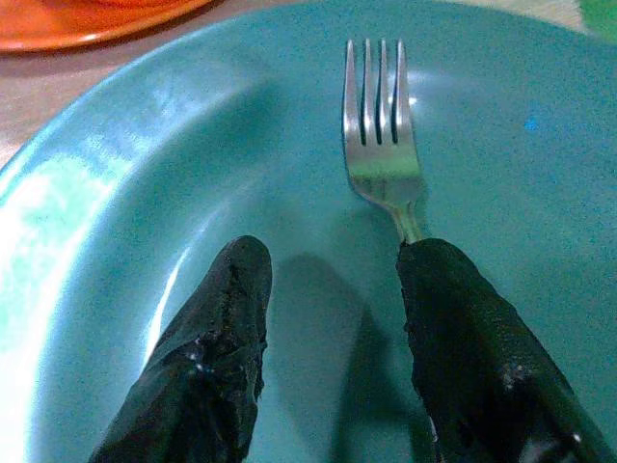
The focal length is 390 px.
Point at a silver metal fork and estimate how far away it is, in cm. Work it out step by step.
Location: (384, 173)
Edge pixels: (345, 146), (412, 137)
Span in pixels = sqrt((412 - 345)^2 + (146 - 137)^2) = 68 px
Actual span ≈ 2.1 cm
Depth = focal length * actual span / span in pixels = 390 * 2.1 / 68 = 12.0 cm
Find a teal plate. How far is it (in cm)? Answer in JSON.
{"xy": [206, 144], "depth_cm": 11.9}
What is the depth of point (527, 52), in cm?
11.9
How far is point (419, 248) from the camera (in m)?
0.09
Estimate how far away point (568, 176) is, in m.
0.11
